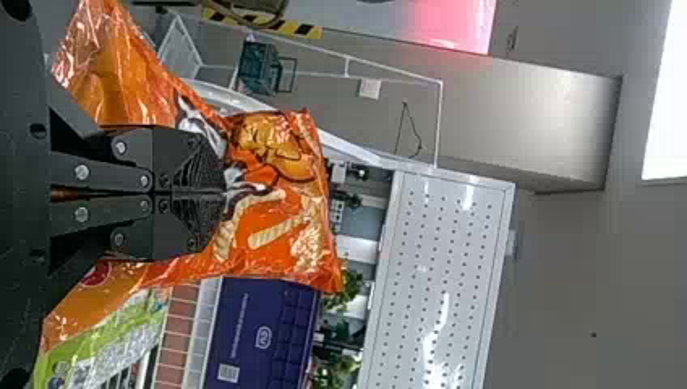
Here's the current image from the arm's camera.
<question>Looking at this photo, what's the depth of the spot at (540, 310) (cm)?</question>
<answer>258.8 cm</answer>
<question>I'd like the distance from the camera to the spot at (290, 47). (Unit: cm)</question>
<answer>217.9 cm</answer>
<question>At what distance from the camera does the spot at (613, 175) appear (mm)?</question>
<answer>2137 mm</answer>
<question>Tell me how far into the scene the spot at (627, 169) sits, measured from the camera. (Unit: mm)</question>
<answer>2036 mm</answer>
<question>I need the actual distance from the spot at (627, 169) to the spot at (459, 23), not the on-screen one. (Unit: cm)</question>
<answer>135.6 cm</answer>
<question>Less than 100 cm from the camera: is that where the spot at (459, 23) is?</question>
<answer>no</answer>
